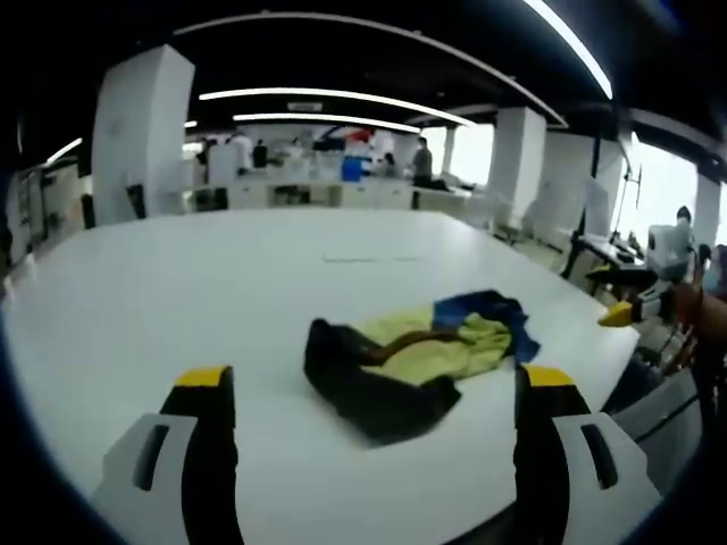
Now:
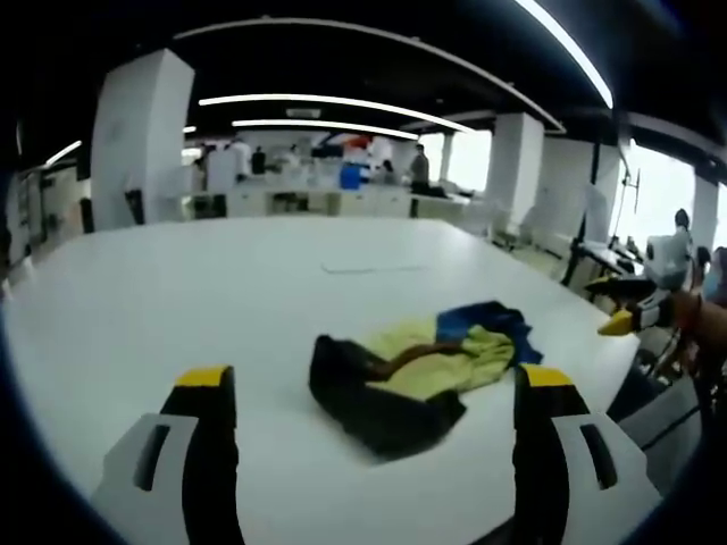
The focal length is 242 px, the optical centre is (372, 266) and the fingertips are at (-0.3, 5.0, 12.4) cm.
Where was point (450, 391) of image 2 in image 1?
[445, 376]
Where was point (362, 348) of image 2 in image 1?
[358, 333]
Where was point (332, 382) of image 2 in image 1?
[327, 367]
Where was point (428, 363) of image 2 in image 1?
[424, 349]
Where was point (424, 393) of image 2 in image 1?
[418, 378]
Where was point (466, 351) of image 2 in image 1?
[462, 338]
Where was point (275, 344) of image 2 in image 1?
[272, 331]
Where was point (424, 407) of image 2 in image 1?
[418, 392]
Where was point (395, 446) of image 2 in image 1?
[390, 431]
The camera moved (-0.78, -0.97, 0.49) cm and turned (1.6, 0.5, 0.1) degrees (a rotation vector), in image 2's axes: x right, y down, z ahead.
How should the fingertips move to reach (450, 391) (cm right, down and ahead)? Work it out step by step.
Same point in image 1: (445, 376)
Lens distortion: too large to triangulate
Estimated depth ≈ 25.4 cm
Right of the camera ≈ 9.5 cm
Down from the camera ≈ 15.1 cm
From the fingertips = (right, down, depth) − fingertips = (9.5, 15.1, 25.4) − (-0.3, 5.0, 12.4) = (9.8, 10.1, 13.0) cm
Between the fingers? no
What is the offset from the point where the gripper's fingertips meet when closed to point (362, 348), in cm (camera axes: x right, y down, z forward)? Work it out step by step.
Same point in image 1: (358, 333)
Lens distortion: small
Corrected for the turn = (358, 333) rotated by (-1.6, -0.5, -0.1) degrees = (356, 340)
Shift in y = 340 − 348 = -8 px, too small to triangulate
Estimated depth ≈ 30.1 cm
Right of the camera ≈ -1.2 cm
Down from the camera ≈ 10.5 cm
From the fingertips = (right, down, depth) − fingertips = (-1.2, 10.5, 30.1) − (-0.3, 5.0, 12.4) = (-0.9, 5.5, 17.7) cm
Between the fingers? no
